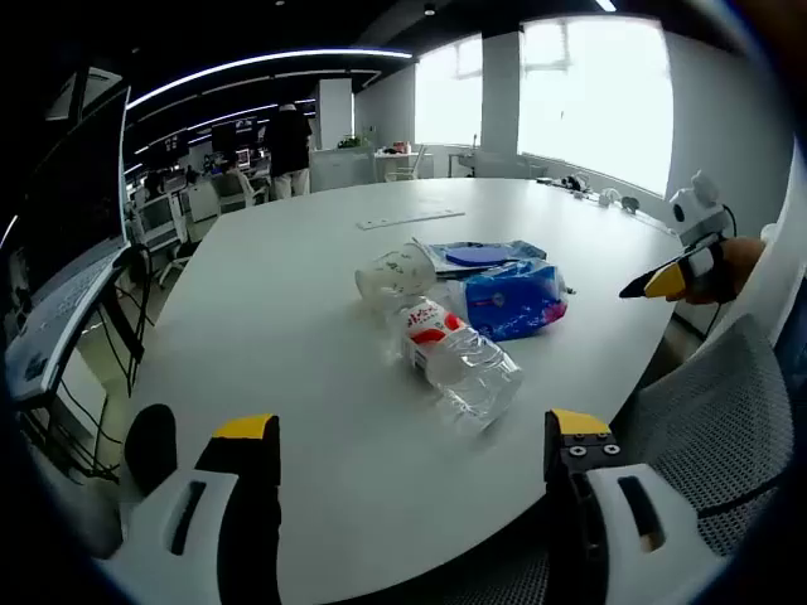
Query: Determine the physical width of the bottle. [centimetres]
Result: 5.7 centimeters.
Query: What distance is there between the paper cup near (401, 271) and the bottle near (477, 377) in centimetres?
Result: 16.0 centimeters.
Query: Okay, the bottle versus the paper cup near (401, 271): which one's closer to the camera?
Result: The bottle.
